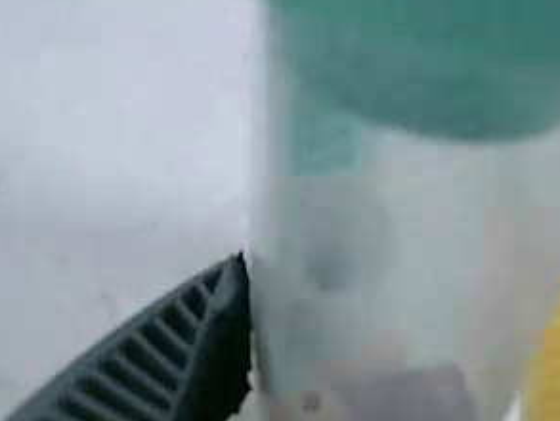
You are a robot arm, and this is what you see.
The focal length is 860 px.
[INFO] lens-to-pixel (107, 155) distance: 317 mm
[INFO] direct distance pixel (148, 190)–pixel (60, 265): 40 mm
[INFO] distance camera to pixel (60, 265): 286 mm
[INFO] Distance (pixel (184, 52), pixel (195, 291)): 240 mm
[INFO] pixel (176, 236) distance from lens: 294 mm
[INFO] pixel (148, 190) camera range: 306 mm
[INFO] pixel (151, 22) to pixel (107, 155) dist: 78 mm
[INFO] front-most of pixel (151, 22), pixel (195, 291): pixel (195, 291)
